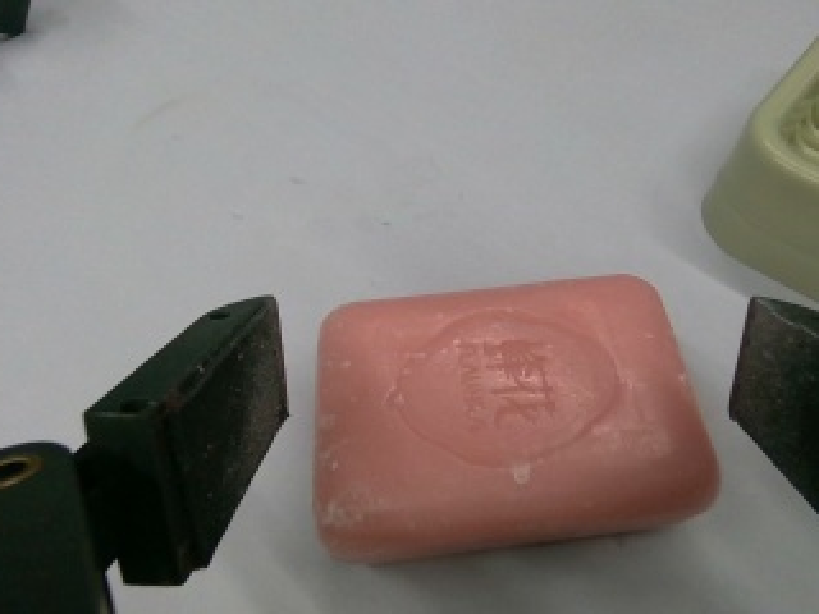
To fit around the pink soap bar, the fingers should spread 2.0in.
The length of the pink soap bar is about 2.9in.
